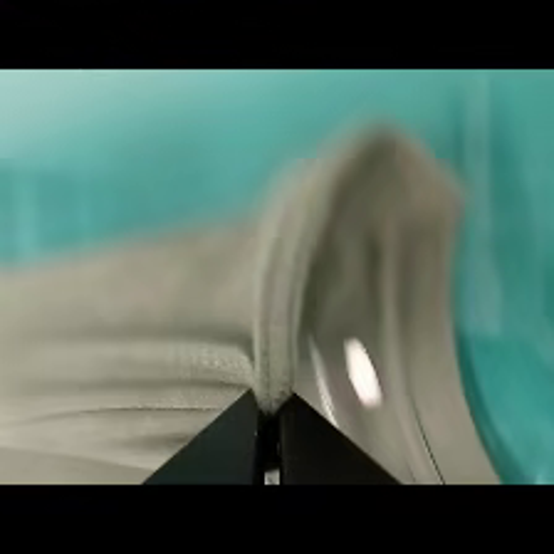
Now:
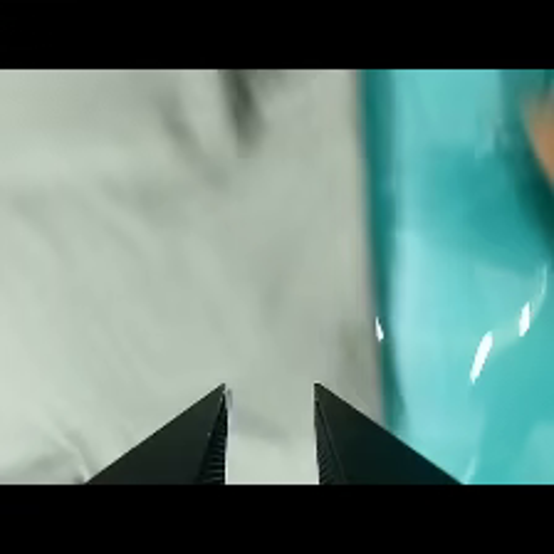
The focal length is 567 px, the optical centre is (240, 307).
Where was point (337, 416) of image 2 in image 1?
on the gripper
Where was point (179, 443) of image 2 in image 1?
on the gripper
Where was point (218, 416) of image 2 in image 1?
on the gripper
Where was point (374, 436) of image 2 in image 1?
on the gripper
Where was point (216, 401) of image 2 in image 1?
on the gripper
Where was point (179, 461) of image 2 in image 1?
on the gripper
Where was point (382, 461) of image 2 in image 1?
on the gripper
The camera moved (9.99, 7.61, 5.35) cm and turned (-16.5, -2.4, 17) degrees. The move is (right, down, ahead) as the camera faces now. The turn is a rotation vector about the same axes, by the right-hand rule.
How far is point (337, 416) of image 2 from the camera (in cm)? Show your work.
Match in image 1: it moves with the camera, so can't triangulate
Depth by eye ≈ 16.5 cm
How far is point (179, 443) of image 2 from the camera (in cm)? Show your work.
Match in image 1: it moves with the camera, so can't triangulate
Depth by eye ≈ 14.8 cm
